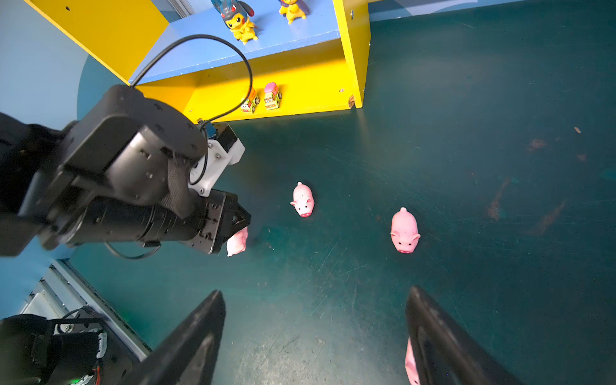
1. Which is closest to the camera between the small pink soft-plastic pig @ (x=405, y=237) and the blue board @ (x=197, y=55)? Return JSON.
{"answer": "small pink soft-plastic pig"}
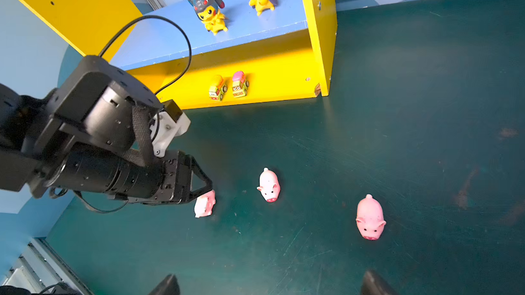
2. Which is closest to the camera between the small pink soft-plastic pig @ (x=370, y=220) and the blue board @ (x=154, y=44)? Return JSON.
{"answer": "small pink soft-plastic pig"}
